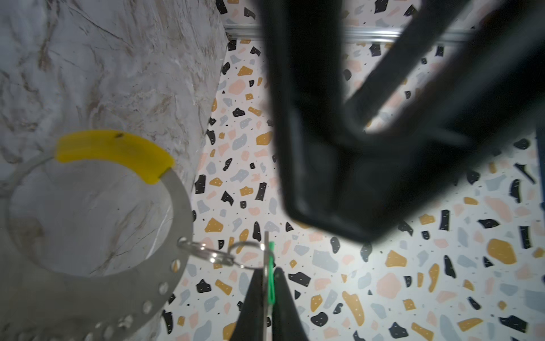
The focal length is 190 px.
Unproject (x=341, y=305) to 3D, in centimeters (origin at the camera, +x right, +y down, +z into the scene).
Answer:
(18.8, 33.0, 49.1)

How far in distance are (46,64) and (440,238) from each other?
2.687 feet

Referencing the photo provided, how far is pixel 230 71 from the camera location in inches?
27.16

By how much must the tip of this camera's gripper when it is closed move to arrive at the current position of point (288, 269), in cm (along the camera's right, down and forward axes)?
(5.8, 20.7, 42.8)

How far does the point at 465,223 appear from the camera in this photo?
510mm

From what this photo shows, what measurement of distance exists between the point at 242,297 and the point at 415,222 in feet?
1.67

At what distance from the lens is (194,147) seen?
1.784 feet

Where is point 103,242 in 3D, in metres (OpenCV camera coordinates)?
(-0.265, 0.112, 0.309)

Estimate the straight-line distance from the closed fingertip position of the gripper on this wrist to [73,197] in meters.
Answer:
0.31

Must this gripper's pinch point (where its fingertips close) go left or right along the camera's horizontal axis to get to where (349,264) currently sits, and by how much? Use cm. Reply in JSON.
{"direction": "right", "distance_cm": 22.1}

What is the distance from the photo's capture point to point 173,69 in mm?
422

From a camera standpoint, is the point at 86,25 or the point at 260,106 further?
the point at 260,106

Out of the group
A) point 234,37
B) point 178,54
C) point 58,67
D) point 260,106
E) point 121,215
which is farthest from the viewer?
point 234,37

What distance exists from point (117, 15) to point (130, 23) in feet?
0.07

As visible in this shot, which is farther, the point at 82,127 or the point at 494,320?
the point at 494,320

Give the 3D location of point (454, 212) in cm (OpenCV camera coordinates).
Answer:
(50.9, 11.2, 51.9)

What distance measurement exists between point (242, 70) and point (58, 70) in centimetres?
53.5

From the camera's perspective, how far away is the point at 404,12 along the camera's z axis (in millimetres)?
582

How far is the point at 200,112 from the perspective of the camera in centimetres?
55.4

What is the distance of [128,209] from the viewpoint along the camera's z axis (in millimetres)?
348

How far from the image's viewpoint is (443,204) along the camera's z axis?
0.53m

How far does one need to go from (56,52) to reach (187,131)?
0.28m

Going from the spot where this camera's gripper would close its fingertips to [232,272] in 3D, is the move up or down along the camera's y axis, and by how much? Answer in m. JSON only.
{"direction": "down", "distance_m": 0.219}

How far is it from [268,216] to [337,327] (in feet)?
1.01

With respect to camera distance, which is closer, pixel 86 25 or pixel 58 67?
pixel 58 67

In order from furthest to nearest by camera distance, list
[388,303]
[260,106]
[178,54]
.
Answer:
[260,106]
[388,303]
[178,54]

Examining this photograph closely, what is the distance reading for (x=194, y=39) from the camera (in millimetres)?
487
